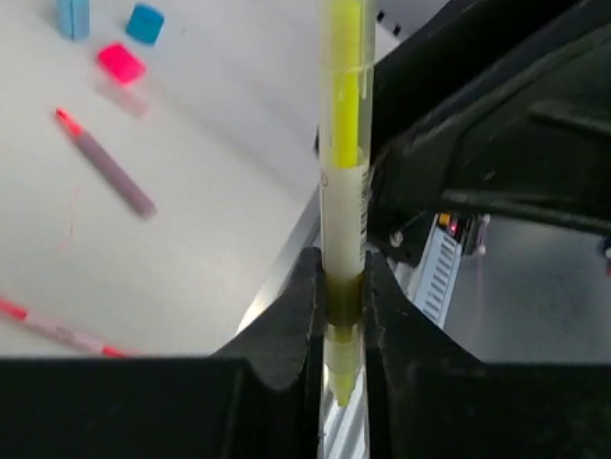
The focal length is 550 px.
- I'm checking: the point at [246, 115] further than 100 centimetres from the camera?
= nope
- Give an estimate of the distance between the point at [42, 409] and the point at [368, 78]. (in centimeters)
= 7.5
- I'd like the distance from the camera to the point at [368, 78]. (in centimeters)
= 9.3
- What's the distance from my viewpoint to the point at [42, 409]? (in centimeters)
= 3.5
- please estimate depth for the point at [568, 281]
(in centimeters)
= 64.9
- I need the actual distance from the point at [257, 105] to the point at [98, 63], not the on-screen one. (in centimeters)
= 14.2
